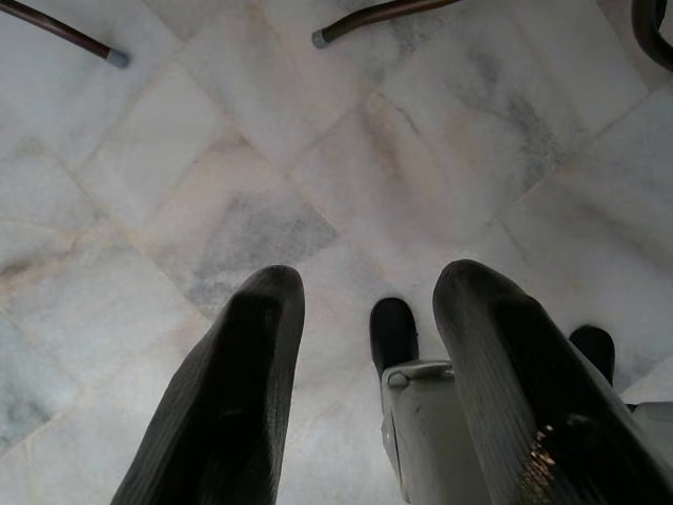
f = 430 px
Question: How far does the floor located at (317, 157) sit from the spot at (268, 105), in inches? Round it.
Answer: 5 inches.

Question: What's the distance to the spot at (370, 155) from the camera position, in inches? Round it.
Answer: 27 inches.

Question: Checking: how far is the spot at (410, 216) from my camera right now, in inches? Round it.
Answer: 27 inches.

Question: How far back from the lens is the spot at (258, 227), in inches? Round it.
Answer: 27 inches.

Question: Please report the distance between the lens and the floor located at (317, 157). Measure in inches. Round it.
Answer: 27 inches.

